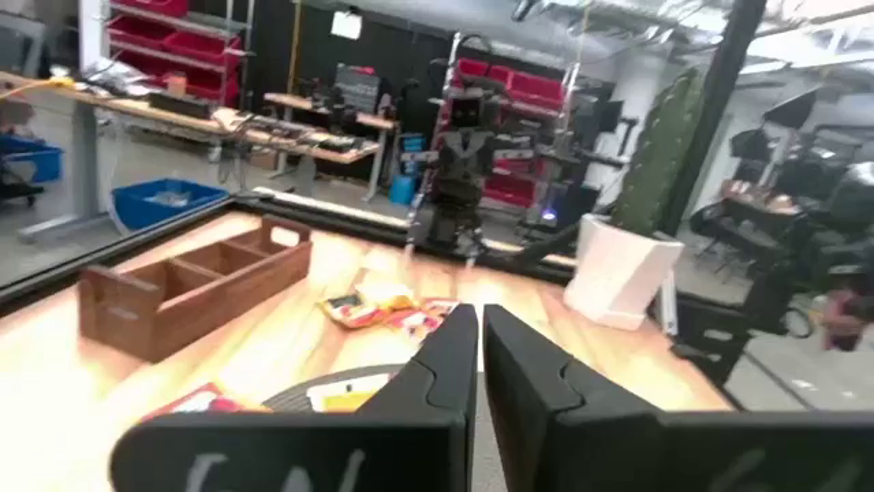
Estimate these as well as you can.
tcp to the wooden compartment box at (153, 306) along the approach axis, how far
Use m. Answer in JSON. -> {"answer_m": 0.212}
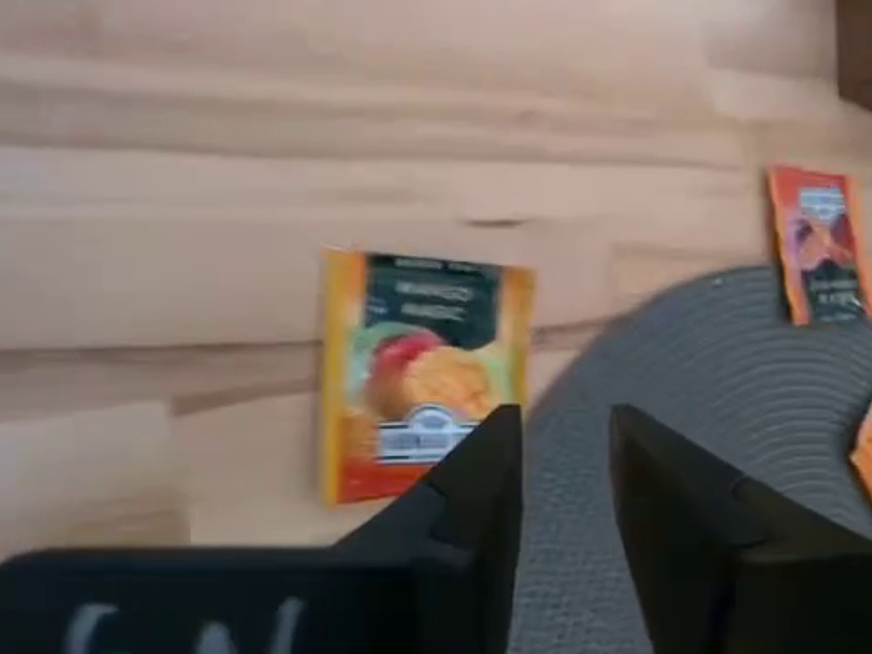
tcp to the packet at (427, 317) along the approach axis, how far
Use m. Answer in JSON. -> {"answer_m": 0.079}
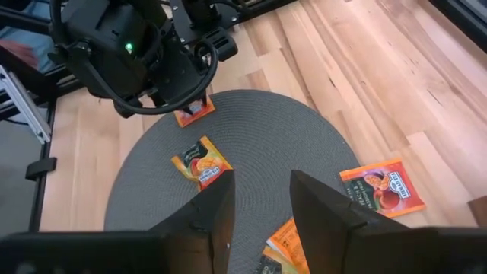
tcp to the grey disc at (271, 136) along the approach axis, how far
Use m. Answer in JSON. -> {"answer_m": 0.246}
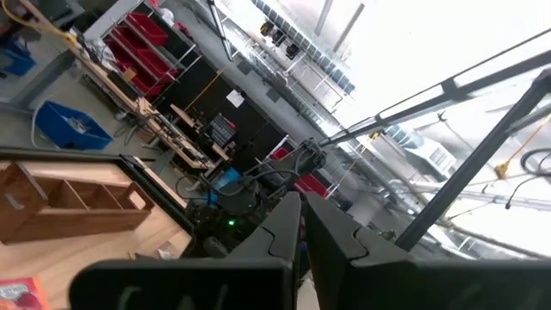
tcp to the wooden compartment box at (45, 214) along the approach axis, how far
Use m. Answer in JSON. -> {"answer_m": 0.190}
